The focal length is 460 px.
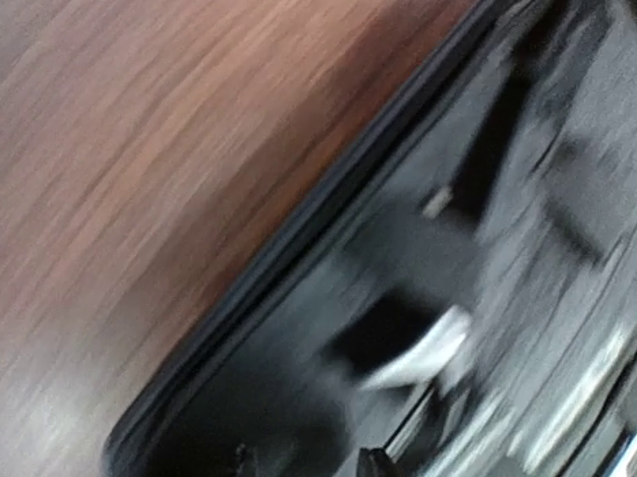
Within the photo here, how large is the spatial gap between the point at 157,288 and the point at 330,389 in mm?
50

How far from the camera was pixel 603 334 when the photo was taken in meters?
0.127

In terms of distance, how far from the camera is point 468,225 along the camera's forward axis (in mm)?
116

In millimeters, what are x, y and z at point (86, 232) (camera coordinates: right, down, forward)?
(-56, -1, 102)

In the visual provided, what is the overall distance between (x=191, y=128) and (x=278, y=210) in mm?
30

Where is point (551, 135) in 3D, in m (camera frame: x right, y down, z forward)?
(0.068, -0.030, 0.121)

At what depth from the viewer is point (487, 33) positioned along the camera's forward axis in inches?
4.73

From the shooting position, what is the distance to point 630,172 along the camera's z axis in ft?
0.420

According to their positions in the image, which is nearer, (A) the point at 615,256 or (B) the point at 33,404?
(B) the point at 33,404

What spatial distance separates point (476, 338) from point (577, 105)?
77mm

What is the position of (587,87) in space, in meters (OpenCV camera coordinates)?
(0.085, -0.047, 0.123)

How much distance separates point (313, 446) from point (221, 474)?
0.040 metres

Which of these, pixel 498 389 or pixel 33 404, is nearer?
pixel 33 404

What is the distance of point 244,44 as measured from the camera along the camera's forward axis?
0.109 metres

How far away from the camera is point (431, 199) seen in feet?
0.380

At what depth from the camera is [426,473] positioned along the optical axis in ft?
0.382

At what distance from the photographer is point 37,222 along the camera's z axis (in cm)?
9.9

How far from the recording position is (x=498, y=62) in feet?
0.390

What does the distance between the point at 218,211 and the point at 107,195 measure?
28 millimetres

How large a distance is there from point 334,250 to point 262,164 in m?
0.028
